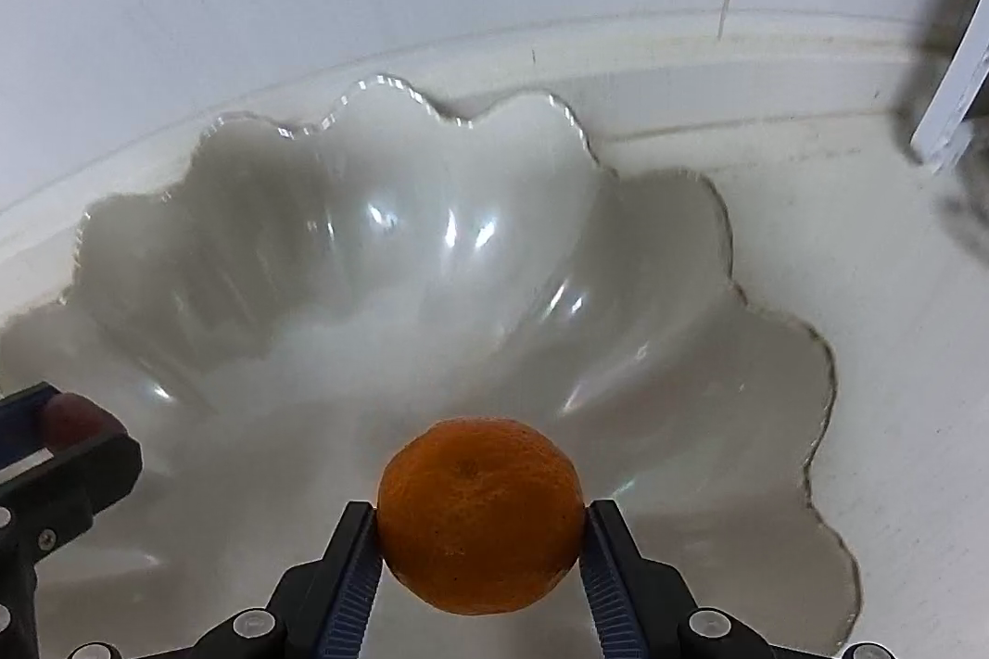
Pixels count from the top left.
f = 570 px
Operator: How about the small orange fruit at x=479, y=500, does it exceed 0.062 m across? (Y/N)
Robot: N
Operator: Camera distance of the small orange fruit at x=479, y=500? Use m. Digits only.
Robot: 0.105
